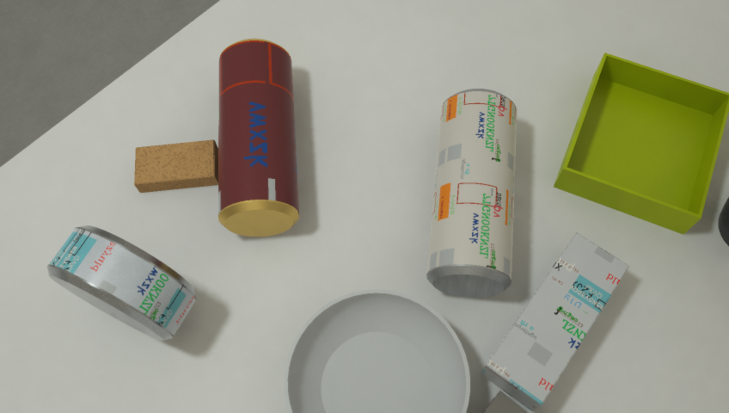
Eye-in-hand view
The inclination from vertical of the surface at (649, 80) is 0°.
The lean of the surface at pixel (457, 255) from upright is 68°.
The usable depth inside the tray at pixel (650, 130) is 0.026 m.
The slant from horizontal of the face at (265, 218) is 90°.
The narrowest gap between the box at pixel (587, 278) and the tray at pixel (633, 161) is 0.041 m.
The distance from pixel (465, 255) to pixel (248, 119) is 0.168 m.
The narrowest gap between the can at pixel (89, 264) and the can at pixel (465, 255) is 0.144 m.
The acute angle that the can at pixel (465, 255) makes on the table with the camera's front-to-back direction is 9°.
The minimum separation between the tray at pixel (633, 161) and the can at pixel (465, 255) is 0.032 m.
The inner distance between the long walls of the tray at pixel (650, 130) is 0.089 m.
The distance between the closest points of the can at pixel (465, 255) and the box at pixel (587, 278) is 0.015 m.
